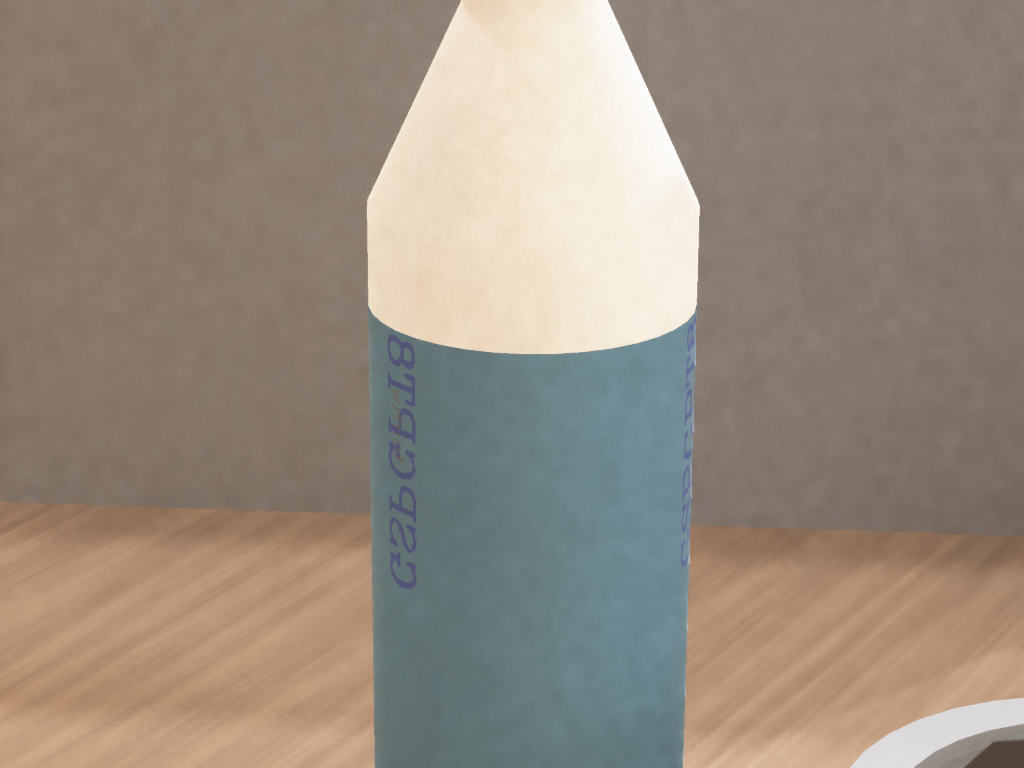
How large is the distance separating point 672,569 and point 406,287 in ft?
0.246

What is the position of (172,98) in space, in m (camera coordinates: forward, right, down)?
(0.647, -0.084, -0.070)

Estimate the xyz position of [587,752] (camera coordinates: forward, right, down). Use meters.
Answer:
(0.488, 0.014, 0.068)

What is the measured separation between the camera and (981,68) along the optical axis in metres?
0.630

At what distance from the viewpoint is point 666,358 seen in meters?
0.472

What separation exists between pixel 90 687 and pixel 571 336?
0.596 feet

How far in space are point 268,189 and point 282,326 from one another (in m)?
0.036

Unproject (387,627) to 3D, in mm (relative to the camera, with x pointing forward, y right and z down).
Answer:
(495, -23, 46)

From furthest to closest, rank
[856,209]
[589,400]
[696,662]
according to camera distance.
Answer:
[856,209] → [696,662] → [589,400]

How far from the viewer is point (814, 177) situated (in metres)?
0.642

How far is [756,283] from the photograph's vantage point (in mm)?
652

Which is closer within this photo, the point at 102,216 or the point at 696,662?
the point at 696,662

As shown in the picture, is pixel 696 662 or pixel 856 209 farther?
pixel 856 209

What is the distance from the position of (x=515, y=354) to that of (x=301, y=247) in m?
0.207

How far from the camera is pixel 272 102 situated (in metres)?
0.646

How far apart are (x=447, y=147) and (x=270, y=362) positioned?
0.716 ft

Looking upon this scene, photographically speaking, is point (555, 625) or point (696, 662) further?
point (696, 662)

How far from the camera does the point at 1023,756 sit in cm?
25.1

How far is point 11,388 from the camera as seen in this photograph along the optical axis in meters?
0.677

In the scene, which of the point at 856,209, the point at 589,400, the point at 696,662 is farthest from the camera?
the point at 856,209

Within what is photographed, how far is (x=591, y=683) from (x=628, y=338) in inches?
2.61

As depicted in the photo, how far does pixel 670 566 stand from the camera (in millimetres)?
489

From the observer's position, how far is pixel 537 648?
47.9cm
